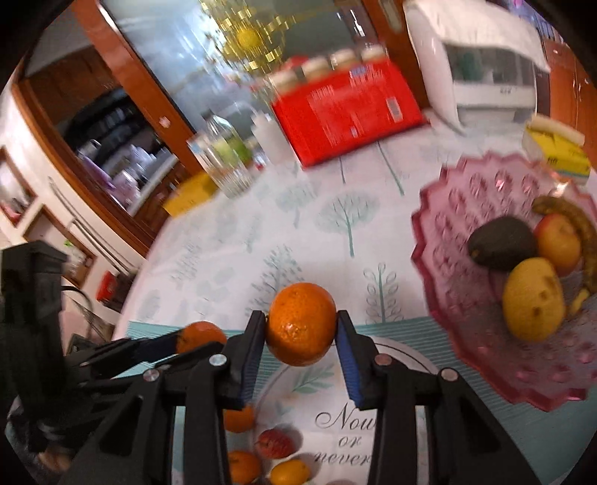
What's the depth to the surface at 326,172? Reply in plain English.
It's roughly 16.1 in from the lens.
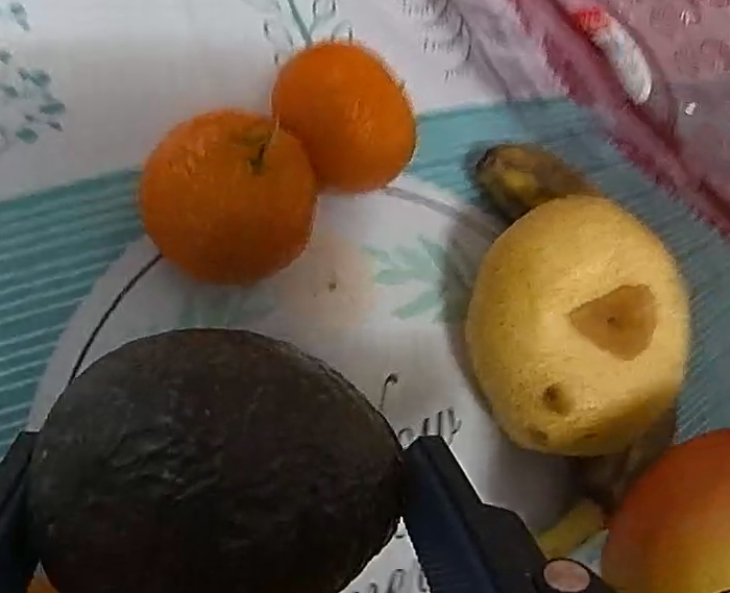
What's the depth to the dark avocado at 217,483? Reply in plain English.
It's roughly 3.4 in from the lens.
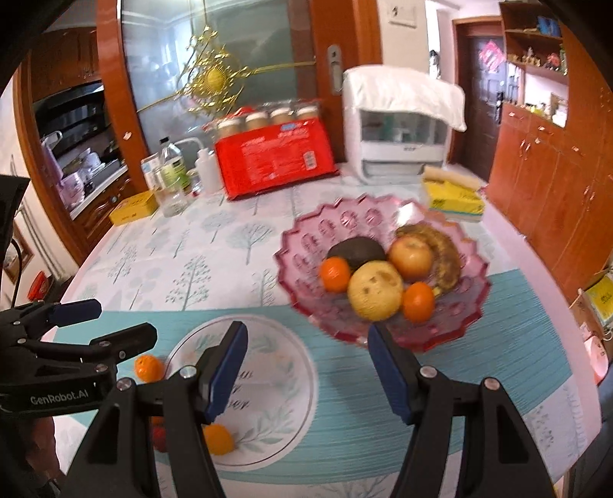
What's the depth to the pink bowl at 306,245? Reply in plain English.
It's roughly 13.0 in from the lens.
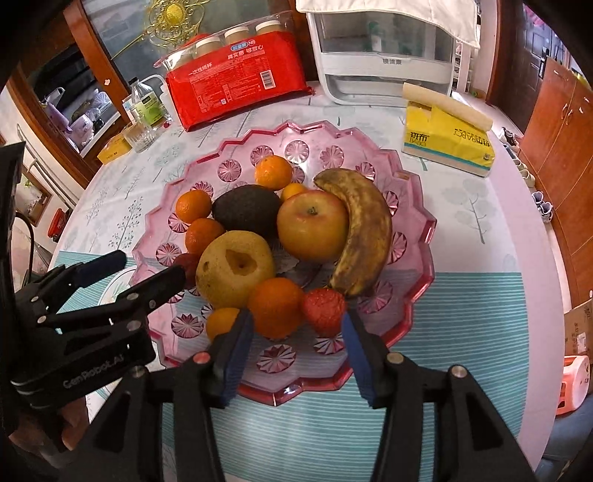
What's the depth to the bright red fruit at 323,310? Reply in plain English.
It's roughly 5.5 in from the lens.
